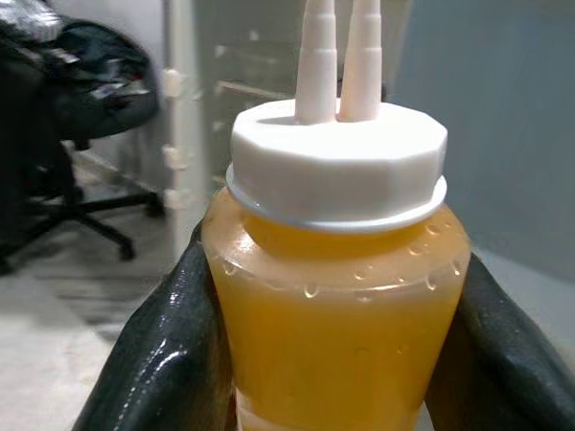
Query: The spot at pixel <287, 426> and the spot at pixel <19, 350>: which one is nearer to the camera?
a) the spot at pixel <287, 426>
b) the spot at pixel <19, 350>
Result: a
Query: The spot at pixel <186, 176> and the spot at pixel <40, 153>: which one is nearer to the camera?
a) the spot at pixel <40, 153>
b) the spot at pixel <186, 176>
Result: b
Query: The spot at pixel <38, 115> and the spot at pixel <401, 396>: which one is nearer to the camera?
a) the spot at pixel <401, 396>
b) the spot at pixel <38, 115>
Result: a
